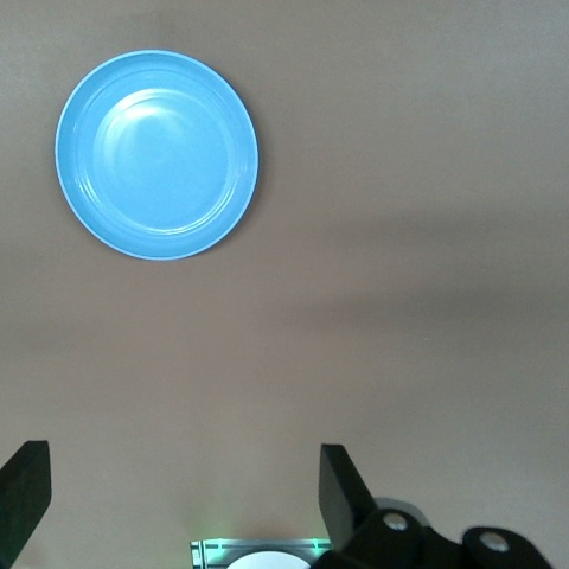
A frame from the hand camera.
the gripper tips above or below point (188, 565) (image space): above
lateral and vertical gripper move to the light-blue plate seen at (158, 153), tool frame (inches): left 1.9, up 6.2
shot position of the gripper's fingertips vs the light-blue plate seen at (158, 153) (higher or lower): lower
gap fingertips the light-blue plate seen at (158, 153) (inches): 14.1
